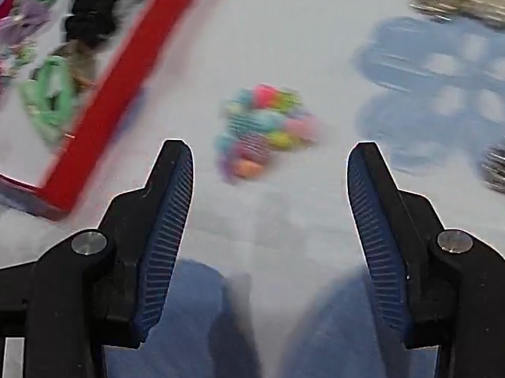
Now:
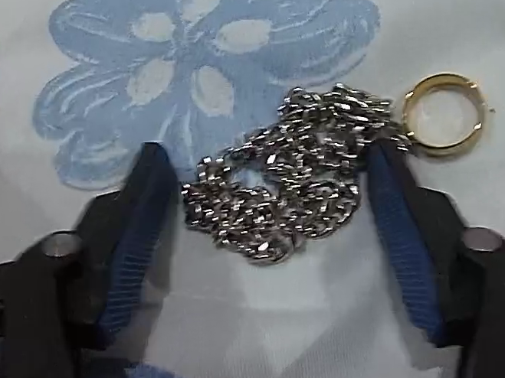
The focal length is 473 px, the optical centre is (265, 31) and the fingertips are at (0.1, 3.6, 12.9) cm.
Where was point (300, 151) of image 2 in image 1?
out of view
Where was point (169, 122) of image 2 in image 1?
[466, 126]
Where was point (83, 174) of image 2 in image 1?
[410, 162]
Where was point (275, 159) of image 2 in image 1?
out of view
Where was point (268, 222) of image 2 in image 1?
out of view
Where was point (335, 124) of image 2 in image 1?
out of view
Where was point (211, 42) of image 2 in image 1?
[486, 74]
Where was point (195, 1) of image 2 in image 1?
[469, 46]
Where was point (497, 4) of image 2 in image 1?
out of view
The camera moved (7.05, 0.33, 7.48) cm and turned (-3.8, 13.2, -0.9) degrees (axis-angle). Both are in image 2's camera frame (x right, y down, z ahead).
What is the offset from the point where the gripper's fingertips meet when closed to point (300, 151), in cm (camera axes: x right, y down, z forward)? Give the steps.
Same point in image 1: out of view, so can't triangulate
Depth ≈ 12.1 cm
Right of the camera = (x − centre x) × depth / focal length = (300 − 265) × 12.1 / 473 = 0.9 cm
Down from the camera = (y − centre y) × depth / focal length = (151 − 31) × 12.1 / 473 = 3.1 cm
Offset = (right, down, depth) − fingertips = (0.9, 3.1, 12.1) − (0.1, 3.6, 12.9) = (0.8, -0.5, -0.8) cm
If I closed now, would that point be between the fingertips? yes
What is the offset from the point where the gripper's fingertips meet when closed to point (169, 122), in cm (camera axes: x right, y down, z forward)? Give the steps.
Same point in image 1: (466, 126)
Lens distortion: too large to triangulate
Depth ≈ 13.3 cm
Right of the camera = (x − centre x) × depth / focal length = (169 − 265) × 13.3 / 473 = -2.7 cm
Down from the camera = (y − centre y) × depth / focal length = (122 − 31) × 13.3 / 473 = 2.6 cm
Offset = (right, down, depth) − fingertips = (-2.7, 2.6, 13.3) − (0.1, 3.6, 12.9) = (-2.8, -1.0, 0.4) cm
If I closed now, would that point be between the fingertips? maybe
